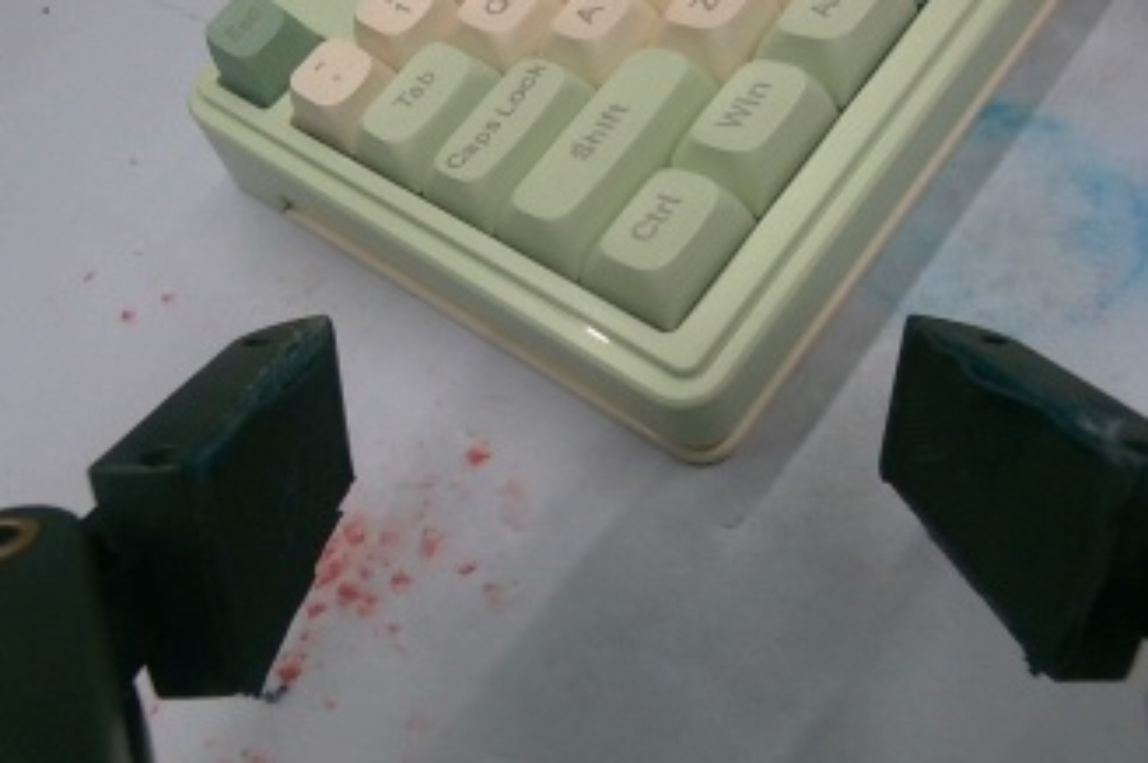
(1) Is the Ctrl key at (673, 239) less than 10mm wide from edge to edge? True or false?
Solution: false
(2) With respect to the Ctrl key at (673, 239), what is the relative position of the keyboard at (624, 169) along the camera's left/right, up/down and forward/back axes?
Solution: left: 6mm, up: 13mm and forward: 9mm
